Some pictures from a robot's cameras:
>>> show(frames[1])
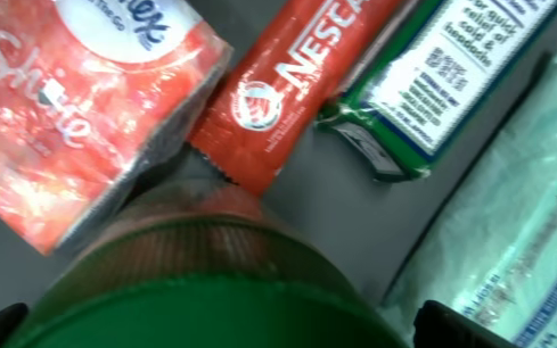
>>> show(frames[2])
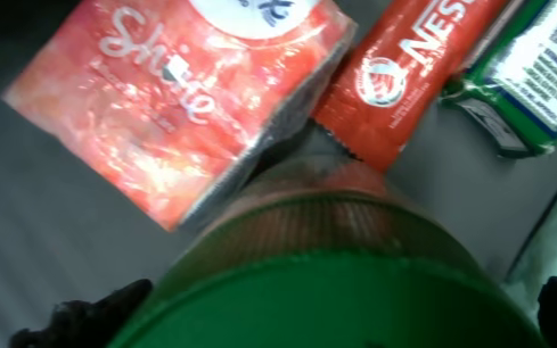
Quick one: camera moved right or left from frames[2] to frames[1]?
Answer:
right
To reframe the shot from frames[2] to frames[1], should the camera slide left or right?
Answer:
right
